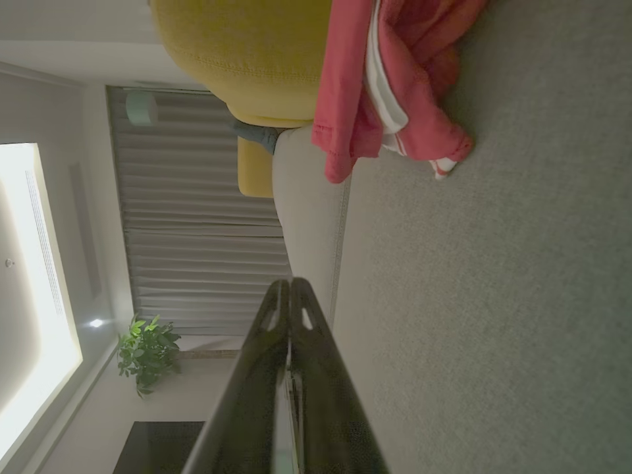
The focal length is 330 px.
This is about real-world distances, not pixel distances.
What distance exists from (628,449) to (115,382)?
4.07m

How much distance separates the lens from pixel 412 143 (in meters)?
0.20

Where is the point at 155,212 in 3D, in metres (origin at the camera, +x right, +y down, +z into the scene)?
(-1.945, -0.295, 3.789)

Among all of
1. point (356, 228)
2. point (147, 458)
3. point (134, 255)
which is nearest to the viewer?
point (356, 228)

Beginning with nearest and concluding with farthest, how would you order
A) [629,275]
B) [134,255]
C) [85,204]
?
[629,275] < [85,204] < [134,255]

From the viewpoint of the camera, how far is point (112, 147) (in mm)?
3431

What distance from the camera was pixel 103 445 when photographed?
245.4 centimetres

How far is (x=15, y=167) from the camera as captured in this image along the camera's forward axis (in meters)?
2.27

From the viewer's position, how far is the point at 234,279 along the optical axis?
4183mm

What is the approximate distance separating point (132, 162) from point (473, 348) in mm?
4171

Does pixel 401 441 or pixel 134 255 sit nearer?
pixel 401 441

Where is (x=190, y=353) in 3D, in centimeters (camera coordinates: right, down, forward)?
(-151.0, 140.8, 369.0)

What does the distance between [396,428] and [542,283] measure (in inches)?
6.65

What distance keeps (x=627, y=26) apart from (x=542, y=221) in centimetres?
7.1

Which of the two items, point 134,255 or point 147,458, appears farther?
point 134,255

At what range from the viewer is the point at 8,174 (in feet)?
7.25

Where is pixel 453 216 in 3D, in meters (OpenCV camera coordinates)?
(0.079, -0.011, 0.196)

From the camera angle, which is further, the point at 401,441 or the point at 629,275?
the point at 401,441

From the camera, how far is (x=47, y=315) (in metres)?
2.54

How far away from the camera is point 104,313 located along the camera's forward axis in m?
3.67

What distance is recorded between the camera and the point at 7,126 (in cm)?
228.0

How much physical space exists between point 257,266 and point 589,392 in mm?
4179

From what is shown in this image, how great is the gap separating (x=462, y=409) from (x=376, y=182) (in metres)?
0.20
